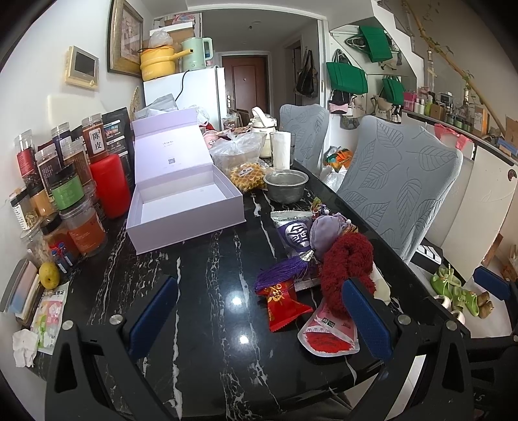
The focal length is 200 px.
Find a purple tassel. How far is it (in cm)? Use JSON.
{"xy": [294, 266], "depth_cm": 23.7}
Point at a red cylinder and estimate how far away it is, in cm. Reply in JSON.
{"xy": [114, 193], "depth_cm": 39.4}
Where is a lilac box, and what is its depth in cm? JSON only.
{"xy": [182, 199], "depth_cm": 47.2}
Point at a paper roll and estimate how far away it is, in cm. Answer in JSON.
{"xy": [281, 139], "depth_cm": 50.4}
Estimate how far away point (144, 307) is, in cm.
7.2
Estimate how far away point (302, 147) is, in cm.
82.2
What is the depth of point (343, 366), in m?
0.16
